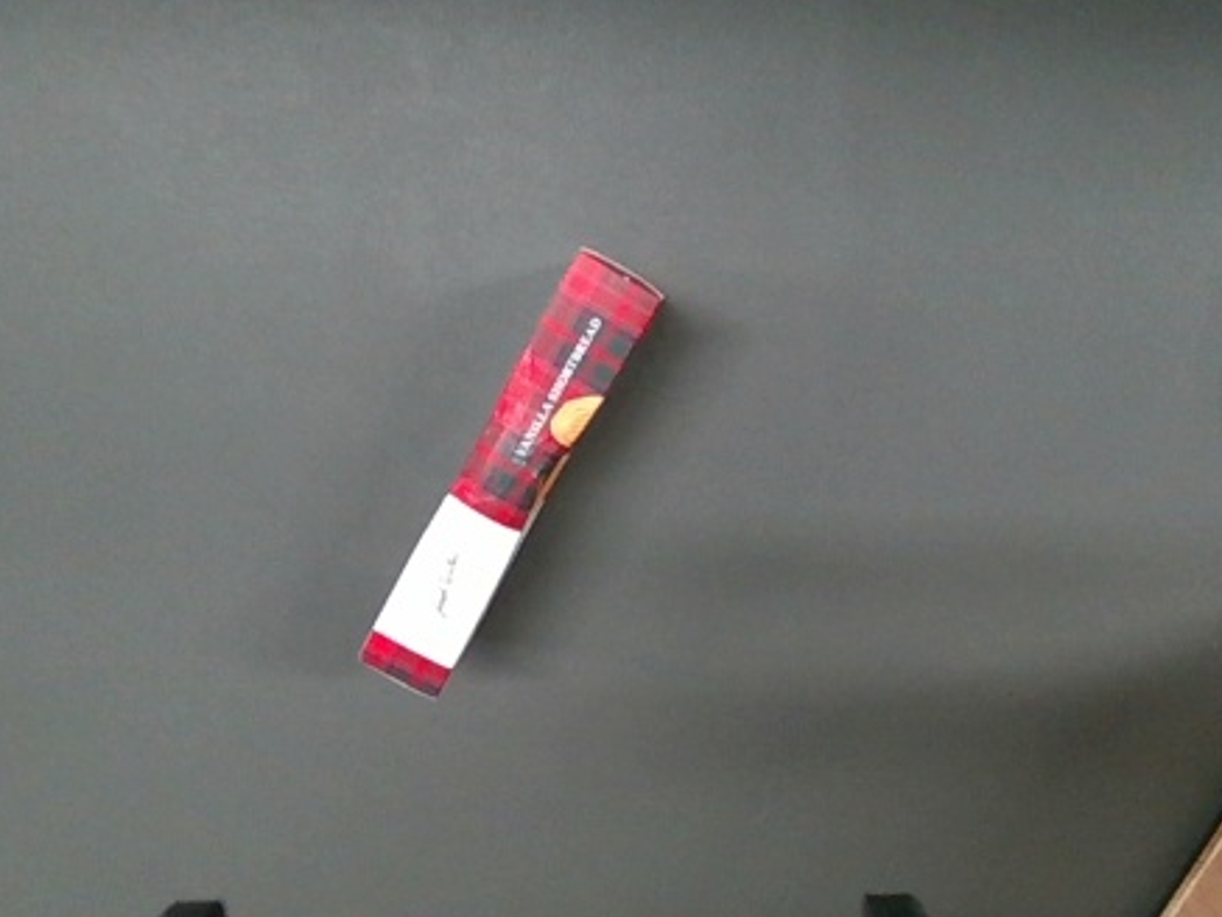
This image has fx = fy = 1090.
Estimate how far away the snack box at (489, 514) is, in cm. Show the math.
Actual size ≈ 21.5 cm
Edges: (398, 680), (625, 268)
Size in the image = √((625 − 398)² + (680 − 268)²) = 470 px
Depth = focal length × actual size / size in the image = 1090 × 21.5 / 470 = 49.9 cm
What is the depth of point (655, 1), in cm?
49.2
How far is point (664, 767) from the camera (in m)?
0.593
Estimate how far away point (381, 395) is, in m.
0.540
